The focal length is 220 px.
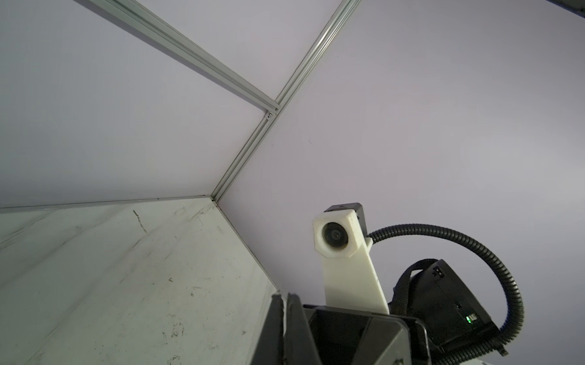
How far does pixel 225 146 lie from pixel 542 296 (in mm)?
886

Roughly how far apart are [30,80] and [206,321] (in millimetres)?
486

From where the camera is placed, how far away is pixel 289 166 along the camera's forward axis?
2.458 ft

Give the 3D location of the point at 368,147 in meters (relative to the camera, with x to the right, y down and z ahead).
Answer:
(0.222, -0.095, 0.652)

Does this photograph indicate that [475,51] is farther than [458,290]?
Yes

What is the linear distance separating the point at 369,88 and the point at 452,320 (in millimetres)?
588

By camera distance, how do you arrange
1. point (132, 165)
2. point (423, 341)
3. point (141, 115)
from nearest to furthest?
point (423, 341)
point (141, 115)
point (132, 165)

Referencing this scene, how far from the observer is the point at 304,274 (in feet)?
2.42

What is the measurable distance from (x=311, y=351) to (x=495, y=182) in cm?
67.8

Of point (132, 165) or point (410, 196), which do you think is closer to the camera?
point (132, 165)

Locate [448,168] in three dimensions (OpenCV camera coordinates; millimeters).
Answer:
(399, -34, 579)

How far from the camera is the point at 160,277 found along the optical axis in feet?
1.55

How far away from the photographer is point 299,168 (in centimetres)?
73.7

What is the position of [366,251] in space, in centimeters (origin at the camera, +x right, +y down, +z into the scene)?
(5.7, 5.0, 17.5)

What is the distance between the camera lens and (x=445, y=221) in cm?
58.5

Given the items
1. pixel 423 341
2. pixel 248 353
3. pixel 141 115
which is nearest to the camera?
pixel 423 341

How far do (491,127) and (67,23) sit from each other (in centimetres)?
82.6

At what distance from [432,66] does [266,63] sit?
43.4 cm

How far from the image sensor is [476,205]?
558 millimetres

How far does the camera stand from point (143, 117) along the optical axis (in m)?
0.46

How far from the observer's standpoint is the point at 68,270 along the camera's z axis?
371 millimetres

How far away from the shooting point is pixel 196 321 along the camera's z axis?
1.499 feet

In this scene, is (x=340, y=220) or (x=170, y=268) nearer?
(x=340, y=220)
